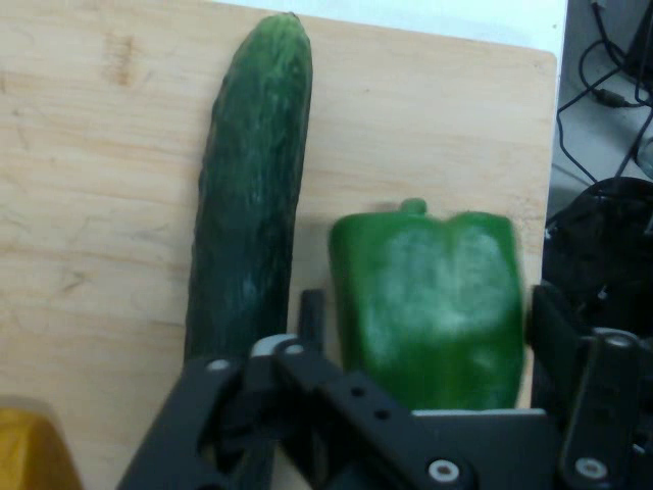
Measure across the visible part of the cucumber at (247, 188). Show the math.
True size ~ 4.0 cm
Endpoints: (198, 184), (299, 194)
Apparent size = sqrt((299 - 198)**2 + (194 - 184)**2) = 101 px
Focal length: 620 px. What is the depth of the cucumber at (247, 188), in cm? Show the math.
Distance = focal length * true size / apparent size = 620 * 4.0 / 101 = 24.6 cm
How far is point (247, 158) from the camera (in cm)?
23.5
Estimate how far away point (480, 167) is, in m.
0.277
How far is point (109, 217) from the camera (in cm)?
26.3
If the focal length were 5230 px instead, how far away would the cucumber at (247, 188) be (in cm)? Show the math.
Distance = focal length * true size / apparent size = 5230 * 4.0 / 101 = 207.1 cm
